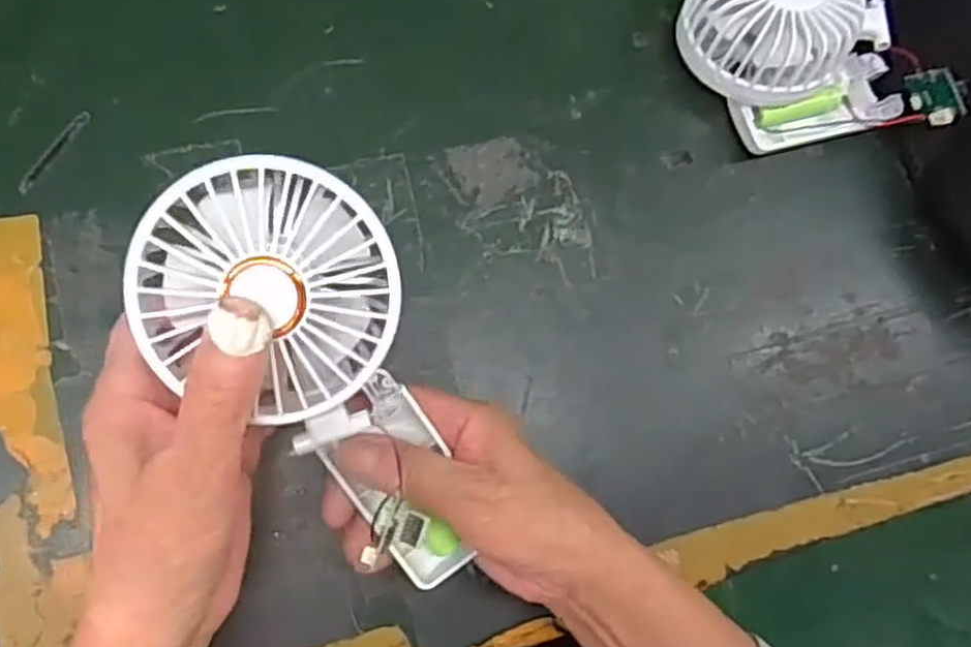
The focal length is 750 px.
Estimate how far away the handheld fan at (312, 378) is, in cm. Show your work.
Edges: (124, 263), (473, 552)
Actual size ≈ 17.0 cm
Size in the image = sqrt((473 - 124)^2 + (552 - 263)^2) = 453 px
Distance from the camera = focal length * actual size / size in the image = 750 * 17.0 / 453 = 28.1 cm
